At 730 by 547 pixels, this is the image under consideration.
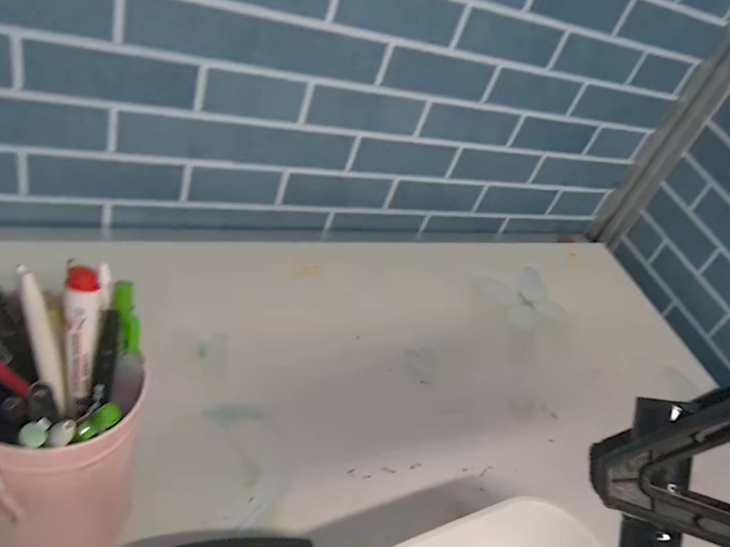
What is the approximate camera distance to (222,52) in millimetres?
528

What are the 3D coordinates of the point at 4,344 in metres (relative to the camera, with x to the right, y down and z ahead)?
(-0.171, 0.034, 0.309)

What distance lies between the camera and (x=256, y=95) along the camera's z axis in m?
0.56

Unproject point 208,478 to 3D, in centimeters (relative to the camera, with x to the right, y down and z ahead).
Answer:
(-10.6, 13.1, 41.9)

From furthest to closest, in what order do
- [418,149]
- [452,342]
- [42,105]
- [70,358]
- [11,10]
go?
[418,149] → [452,342] → [42,105] → [11,10] → [70,358]

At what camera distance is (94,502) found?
31.7cm

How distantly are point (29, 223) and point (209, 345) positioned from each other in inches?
7.11

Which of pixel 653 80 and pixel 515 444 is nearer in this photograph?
pixel 515 444

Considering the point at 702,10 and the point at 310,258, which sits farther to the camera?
the point at 702,10

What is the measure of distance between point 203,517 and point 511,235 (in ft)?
1.83

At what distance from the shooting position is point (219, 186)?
0.60 metres

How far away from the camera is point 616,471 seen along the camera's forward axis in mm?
192

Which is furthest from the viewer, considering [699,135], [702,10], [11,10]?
[699,135]

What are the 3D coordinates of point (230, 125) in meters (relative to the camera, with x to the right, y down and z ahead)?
(-0.112, -0.110, 0.572)

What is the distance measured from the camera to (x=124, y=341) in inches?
12.79

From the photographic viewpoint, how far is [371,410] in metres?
0.51

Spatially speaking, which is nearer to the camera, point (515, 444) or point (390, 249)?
point (515, 444)

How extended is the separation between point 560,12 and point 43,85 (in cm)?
44.7

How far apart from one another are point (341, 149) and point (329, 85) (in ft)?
0.21

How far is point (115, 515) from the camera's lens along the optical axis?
346 mm

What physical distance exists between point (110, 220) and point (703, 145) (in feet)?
2.20

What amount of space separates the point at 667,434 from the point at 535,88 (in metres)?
0.55

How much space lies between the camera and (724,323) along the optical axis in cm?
75.8
